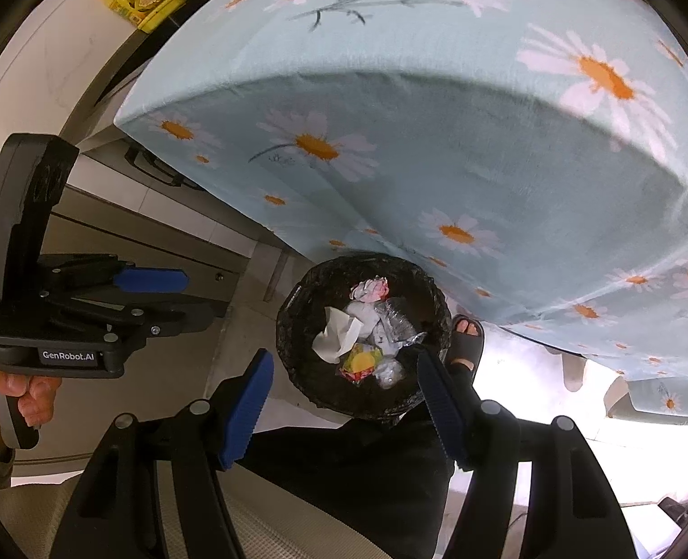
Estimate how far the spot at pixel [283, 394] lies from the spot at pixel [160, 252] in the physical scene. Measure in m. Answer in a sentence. The Euclidean distance from the spot at pixel [160, 252] to the spot at pixel [283, 394] measures 0.663 metres.
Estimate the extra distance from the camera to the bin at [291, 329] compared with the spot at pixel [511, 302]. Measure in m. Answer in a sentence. The additional distance from the camera to the bin at [291, 329], beyond the spot at pixel [511, 302], is 0.174 metres.
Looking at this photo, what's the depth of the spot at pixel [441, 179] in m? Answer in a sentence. From where the picture was taken, the spot at pixel [441, 179] is about 0.106 metres away.
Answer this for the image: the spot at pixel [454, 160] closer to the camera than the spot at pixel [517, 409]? yes
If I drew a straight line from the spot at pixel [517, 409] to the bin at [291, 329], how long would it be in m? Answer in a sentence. The real-world distance between the spot at pixel [517, 409] and the bin at [291, 329] is approximately 0.806 metres.
